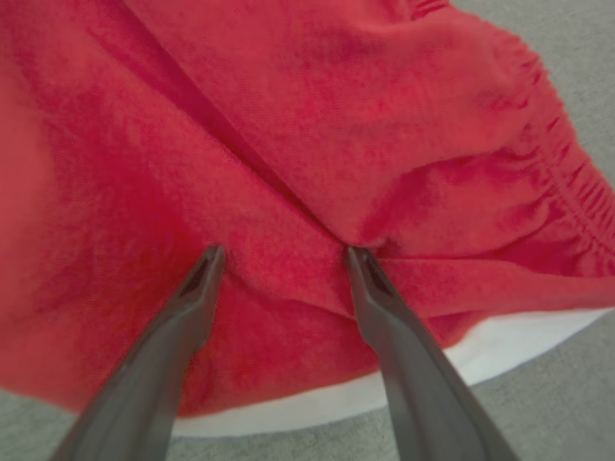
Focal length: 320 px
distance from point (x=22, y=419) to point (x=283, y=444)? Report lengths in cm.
7.0

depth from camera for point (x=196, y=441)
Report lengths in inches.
3.3

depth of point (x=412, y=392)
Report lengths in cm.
6.5

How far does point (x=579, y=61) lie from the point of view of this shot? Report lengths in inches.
5.2

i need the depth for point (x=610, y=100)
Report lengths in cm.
13.3

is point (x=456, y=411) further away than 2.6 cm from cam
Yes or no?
Yes.

